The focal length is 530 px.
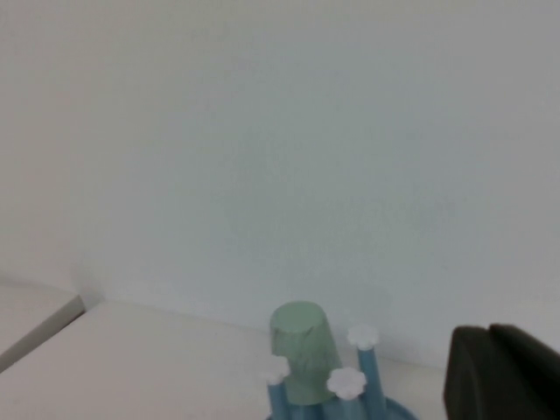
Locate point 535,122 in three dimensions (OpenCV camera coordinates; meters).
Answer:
(0.215, -0.077, 0.436)

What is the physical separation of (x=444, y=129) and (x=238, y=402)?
0.391 meters

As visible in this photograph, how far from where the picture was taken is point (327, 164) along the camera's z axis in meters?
0.563

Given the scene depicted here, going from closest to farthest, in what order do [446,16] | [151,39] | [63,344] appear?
[446,16]
[151,39]
[63,344]

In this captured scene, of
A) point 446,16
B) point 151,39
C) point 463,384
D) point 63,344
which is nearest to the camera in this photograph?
point 463,384

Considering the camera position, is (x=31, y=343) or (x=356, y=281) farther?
(x=31, y=343)

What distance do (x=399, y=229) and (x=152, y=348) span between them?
0.406 metres

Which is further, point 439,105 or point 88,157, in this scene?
point 88,157

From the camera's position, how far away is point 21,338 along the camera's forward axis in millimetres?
838

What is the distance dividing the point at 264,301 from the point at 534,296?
1.087 ft

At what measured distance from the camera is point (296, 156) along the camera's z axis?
57.7 centimetres

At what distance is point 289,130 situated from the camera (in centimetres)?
56.6

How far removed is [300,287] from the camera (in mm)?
667

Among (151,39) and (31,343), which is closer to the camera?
(151,39)

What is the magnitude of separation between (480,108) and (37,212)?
27.29 inches

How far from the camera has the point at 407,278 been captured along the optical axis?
1.905 feet

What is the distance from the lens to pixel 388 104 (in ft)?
1.633

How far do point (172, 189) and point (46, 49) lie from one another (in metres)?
0.234

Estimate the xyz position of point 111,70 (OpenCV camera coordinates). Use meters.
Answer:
(-0.193, -0.175, 0.637)

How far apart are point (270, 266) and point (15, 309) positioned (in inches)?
20.39

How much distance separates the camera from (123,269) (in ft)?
2.710

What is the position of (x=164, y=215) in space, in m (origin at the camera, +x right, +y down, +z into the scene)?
(-0.148, -0.001, 0.720)

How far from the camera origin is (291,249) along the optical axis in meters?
0.644
